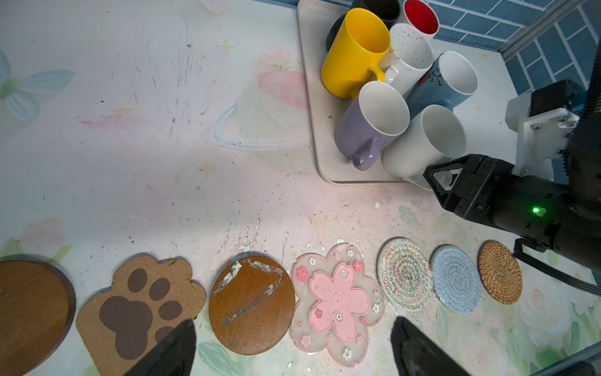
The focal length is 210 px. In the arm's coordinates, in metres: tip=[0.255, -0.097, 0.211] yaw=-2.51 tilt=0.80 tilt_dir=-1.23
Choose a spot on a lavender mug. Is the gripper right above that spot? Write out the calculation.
Lavender mug: at (387, 106)
Going straight down, the gripper lands at: (247, 292)
Error right in the picture: about 0.198 m
Error up in the picture: about 0.257 m
Picture right, in the arm's axes = (cos(yaw), sin(yaw)) = (cos(-2.51), sin(-2.51)) = (-0.807, -0.590)
Picture up, in the arm's axes = (-sin(yaw), cos(yaw)) = (0.590, -0.807)
Move = error right * picture right + error up * picture up = 0.198 * (-0.807, -0.590) + 0.257 * (0.590, -0.807) = (-0.008, -0.324) m
New position = tip + move = (0.255, -0.097) + (-0.008, -0.324) = (0.247, -0.421) m
Length of the move = sqrt((-0.008)^2 + (-0.324)^2) = 0.324 m
Lined up (within 0.02 m)? 0.324 >= 0.02, so no
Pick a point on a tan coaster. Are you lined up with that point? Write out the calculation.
Tan coaster: at (251, 303)
Going straight down, the gripper lands at: (247, 292)
Error right in the picture: about 0.007 m
Error up in the picture: about -0.013 m
Picture right, in the arm's axes = (cos(yaw), sin(yaw)) = (cos(-2.51), sin(-2.51)) = (-0.807, -0.590)
Picture up, in the arm's axes = (-sin(yaw), cos(yaw)) = (0.590, -0.807)
Move = error right * picture right + error up * picture up = 0.007 * (-0.807, -0.590) + (-0.013) * (0.590, -0.807) = (-0.013, 0.006) m
New position = tip + move = (0.255, -0.097) + (-0.013, 0.006) = (0.242, -0.091) m
Length of the move = sqrt((-0.013)^2 + 0.006^2) = 0.014 m
Lined up (within 0.02 m)? 0.014 < 0.02, so yes
